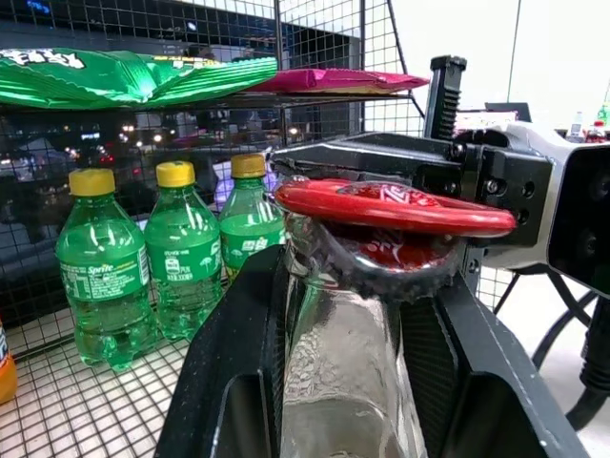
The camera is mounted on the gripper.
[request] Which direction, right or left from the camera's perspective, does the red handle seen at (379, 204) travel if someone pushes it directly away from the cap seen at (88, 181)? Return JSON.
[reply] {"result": "right"}
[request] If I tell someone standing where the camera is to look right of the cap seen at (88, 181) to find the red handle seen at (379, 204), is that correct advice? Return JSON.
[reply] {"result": "yes"}
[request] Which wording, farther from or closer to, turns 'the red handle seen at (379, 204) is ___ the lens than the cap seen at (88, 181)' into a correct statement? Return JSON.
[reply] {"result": "closer to"}
